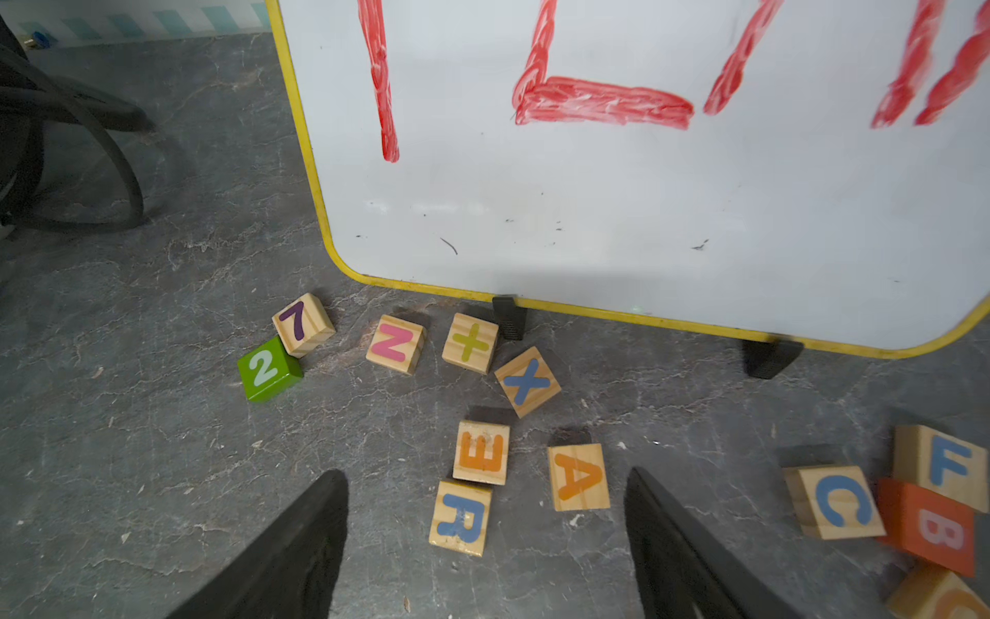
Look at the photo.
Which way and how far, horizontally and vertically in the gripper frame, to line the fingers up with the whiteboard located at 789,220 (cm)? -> It's 14.1 cm right and 4.7 cm up.
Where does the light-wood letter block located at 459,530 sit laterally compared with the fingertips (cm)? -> 1.6 cm left, roughly.
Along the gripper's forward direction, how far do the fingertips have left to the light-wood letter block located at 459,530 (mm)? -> Close to 52 mm.
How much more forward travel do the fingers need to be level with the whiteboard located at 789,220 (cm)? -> 9.9 cm along the approach axis.
